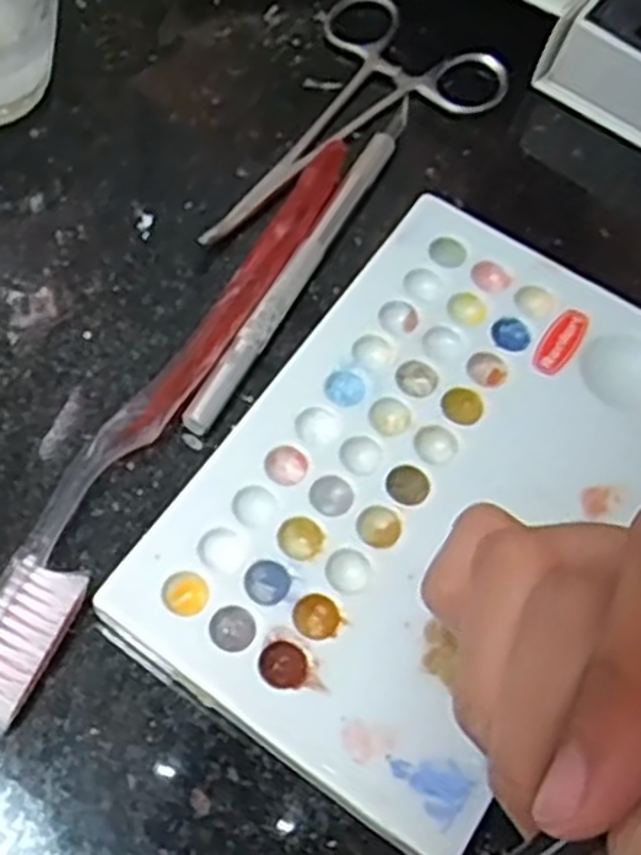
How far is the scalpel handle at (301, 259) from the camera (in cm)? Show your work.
Endpoints: (408, 109), (186, 436)
True size: about 11.3 cm
Size in the image = sqrt((408 - 186)^2 + (436 - 109)^2) = 395 px
Focal length: about 920 px
Depth = focal length * true size / size in the image = 920 * 11.3 / 395 = 26.3 cm
